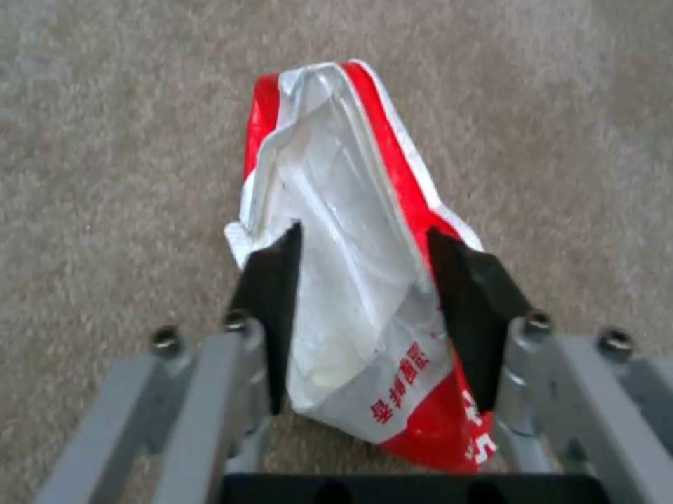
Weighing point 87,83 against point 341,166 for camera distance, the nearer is point 341,166.
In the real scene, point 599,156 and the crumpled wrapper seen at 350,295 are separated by 22.6 centimetres, point to point.
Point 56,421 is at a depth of 12.8 centimetres.
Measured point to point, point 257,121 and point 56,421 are 11.8 centimetres apart.
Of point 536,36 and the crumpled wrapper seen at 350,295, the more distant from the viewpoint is point 536,36.
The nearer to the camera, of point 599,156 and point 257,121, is point 257,121.
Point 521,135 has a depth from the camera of 23.4 centimetres.
